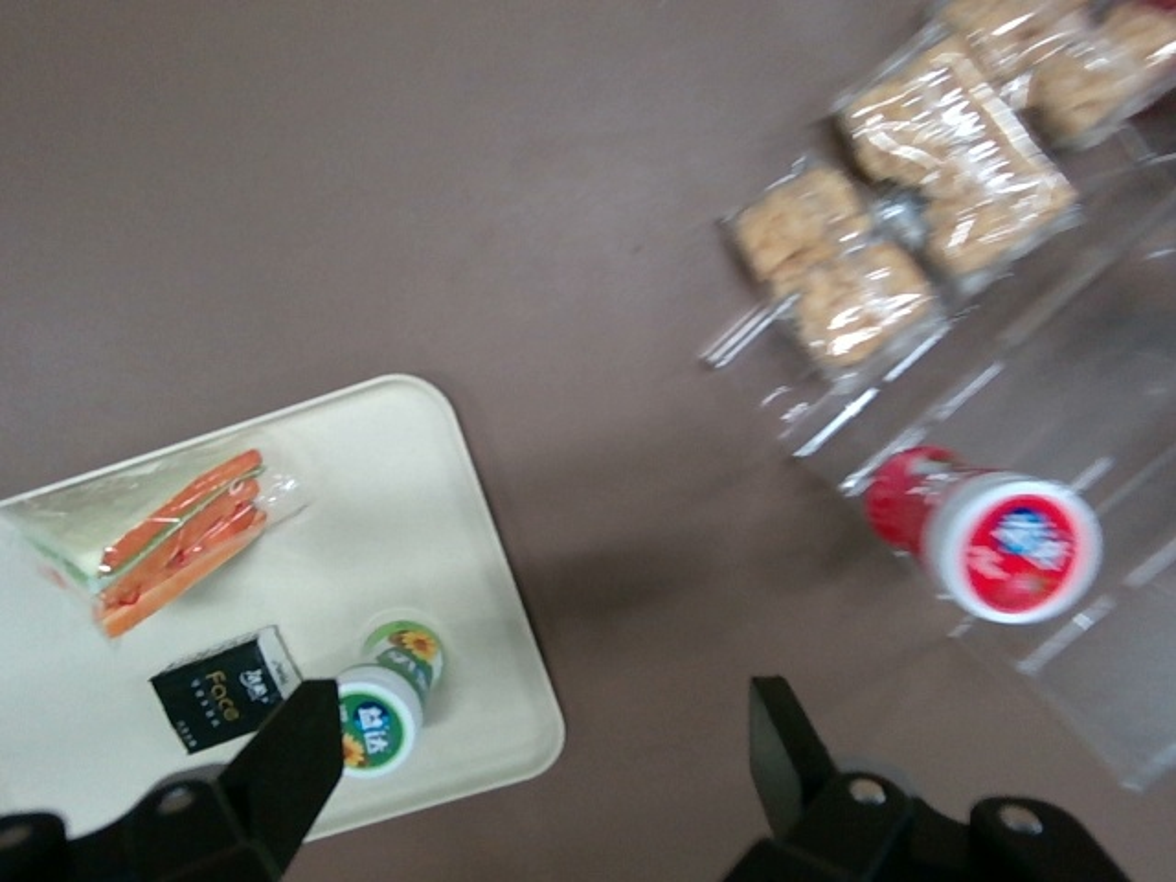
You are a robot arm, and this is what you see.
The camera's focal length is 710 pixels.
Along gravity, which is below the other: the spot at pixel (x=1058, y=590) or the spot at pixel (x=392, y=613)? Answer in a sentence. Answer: It's the spot at pixel (x=392, y=613).
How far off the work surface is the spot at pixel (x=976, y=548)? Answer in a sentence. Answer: It's 173 millimeters up.
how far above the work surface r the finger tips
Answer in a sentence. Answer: The tips are 273 millimeters up.
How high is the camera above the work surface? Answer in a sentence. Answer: The camera is at 417 millimeters.
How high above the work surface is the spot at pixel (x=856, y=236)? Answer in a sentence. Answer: It's 43 millimeters up.
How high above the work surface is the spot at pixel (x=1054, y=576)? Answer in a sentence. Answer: It's 172 millimeters up.
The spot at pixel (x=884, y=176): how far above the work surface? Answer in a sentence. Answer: Its height is 32 millimeters.
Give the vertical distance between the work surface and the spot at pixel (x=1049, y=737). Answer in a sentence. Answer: Its height is 0 millimeters.
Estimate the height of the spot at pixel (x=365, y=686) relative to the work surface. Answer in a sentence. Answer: It's 88 millimeters up.
